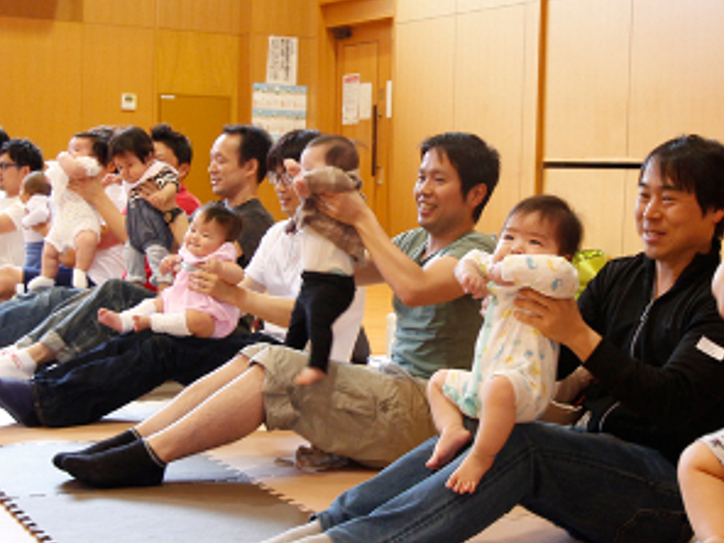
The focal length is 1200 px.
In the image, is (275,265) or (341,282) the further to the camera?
(275,265)

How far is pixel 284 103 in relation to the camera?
11605mm

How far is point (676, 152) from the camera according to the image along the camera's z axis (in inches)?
101

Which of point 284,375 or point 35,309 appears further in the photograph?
point 35,309

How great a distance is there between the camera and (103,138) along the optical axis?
19.4 ft

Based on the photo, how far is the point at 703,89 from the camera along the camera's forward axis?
7.39m

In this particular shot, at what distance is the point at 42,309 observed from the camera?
5335mm

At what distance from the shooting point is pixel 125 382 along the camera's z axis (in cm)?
415

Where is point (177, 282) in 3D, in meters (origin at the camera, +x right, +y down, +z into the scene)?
(-0.62, 0.04, 4.12)

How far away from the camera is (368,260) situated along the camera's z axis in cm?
344

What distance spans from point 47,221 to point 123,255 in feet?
2.73

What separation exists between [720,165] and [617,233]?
18.2 ft

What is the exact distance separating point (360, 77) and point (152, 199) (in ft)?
22.4

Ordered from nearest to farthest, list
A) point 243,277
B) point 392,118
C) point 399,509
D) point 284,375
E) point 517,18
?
1. point 399,509
2. point 284,375
3. point 243,277
4. point 517,18
5. point 392,118

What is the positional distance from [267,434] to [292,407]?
111 centimetres

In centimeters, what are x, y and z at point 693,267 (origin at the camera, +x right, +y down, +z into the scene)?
(72, -1, 258)

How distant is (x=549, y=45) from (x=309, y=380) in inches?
244

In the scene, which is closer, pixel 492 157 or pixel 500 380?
pixel 500 380

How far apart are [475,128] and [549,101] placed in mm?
977

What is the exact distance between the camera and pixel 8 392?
416 cm

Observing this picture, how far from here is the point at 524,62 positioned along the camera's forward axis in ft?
29.8

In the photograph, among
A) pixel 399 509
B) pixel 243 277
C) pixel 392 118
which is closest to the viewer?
pixel 399 509

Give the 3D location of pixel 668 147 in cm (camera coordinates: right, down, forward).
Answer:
(68, -27, 260)
